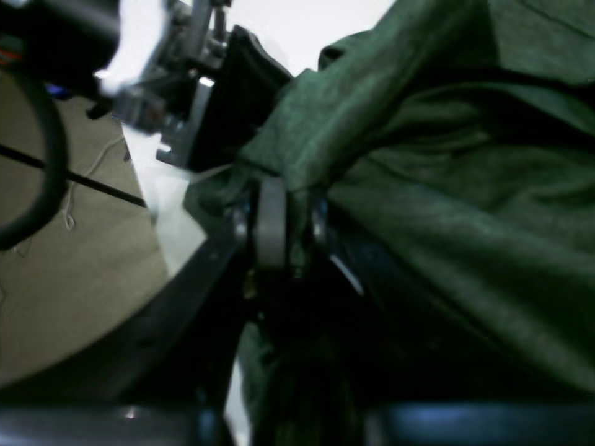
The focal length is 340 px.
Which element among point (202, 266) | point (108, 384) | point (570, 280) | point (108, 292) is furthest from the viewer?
point (108, 292)

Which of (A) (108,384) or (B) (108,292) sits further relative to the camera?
(B) (108,292)

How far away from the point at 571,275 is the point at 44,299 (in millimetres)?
1569

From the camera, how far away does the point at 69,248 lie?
50.59 inches

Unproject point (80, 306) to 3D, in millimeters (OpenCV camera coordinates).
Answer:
(-753, 292, 1200)

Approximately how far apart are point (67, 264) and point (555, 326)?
1.490 metres

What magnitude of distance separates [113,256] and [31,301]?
1.358 feet

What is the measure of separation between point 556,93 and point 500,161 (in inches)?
1.46

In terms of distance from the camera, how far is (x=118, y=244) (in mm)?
1198

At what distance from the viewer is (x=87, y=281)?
1.215 meters

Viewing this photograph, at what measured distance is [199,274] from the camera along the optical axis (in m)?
0.077

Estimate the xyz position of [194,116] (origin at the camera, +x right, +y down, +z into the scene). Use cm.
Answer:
(-4.7, -4.9, 15.9)

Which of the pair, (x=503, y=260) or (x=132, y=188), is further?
(x=132, y=188)

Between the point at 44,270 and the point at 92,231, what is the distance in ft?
0.868

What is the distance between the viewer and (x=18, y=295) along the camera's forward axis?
4.359ft

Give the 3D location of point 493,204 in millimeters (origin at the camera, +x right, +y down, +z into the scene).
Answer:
(85, -8, 143)

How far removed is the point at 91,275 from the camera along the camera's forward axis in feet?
3.985

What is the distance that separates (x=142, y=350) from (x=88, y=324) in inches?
52.89

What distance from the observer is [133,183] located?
1176mm

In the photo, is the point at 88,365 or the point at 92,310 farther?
the point at 92,310

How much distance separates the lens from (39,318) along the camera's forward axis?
4.126 feet

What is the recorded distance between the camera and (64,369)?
0.051m

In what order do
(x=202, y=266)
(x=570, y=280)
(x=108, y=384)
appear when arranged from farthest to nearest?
(x=570, y=280), (x=202, y=266), (x=108, y=384)
